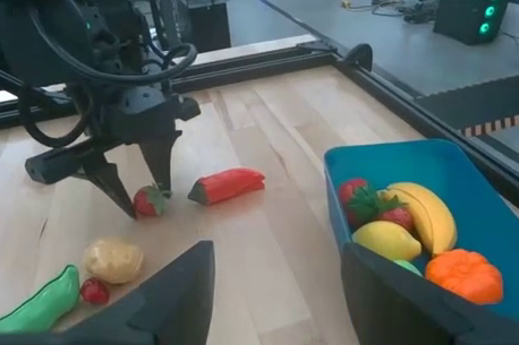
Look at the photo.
Which side edge of the image is the strawberry near (149,199) not nearer to than the lemon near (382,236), left or right?
Options: right | left
right
Sweeping your eyes right to left across the picture, which one do you see second, the lemon or the strawberry near (149,199)?
Options: the strawberry | the lemon
the strawberry
If the robot was trying to centre the banana, did its aim overshoot to the right?
Options: no | yes
no
